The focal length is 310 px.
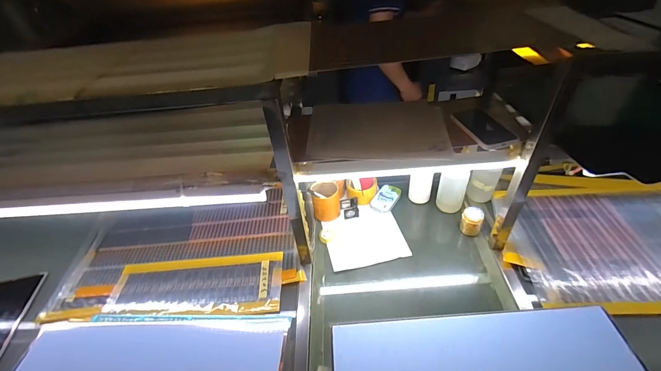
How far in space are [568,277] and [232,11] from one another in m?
2.035

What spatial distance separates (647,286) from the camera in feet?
2.325

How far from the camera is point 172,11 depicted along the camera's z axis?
5.962ft

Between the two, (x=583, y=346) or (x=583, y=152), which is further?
(x=583, y=152)

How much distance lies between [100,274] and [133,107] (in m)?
0.539

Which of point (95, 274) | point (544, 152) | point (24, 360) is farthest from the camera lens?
point (95, 274)

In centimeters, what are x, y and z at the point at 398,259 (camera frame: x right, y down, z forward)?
(18.0, 19.5, 82.1)

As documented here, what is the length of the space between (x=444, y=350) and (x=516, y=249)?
0.318 m

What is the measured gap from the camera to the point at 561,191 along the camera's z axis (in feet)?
3.069

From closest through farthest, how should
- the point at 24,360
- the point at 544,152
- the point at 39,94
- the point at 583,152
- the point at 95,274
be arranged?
the point at 39,94 < the point at 544,152 < the point at 24,360 < the point at 95,274 < the point at 583,152

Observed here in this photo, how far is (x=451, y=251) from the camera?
0.845 m

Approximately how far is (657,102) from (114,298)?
5.524 feet

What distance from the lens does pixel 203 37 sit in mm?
733

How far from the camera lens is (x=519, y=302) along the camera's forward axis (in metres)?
0.722

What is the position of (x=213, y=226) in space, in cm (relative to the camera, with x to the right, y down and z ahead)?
(-36.6, 12.9, 97.7)

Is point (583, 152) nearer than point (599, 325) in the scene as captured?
No

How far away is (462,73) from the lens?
1.692m

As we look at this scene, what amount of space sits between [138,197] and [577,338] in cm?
96.7

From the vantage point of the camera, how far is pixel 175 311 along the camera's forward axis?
74.7 centimetres

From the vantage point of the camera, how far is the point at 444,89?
1725 millimetres

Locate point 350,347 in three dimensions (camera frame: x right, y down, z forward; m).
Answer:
(0.042, 0.345, 0.663)

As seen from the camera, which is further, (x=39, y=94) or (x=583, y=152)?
(x=583, y=152)

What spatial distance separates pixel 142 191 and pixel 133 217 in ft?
1.130
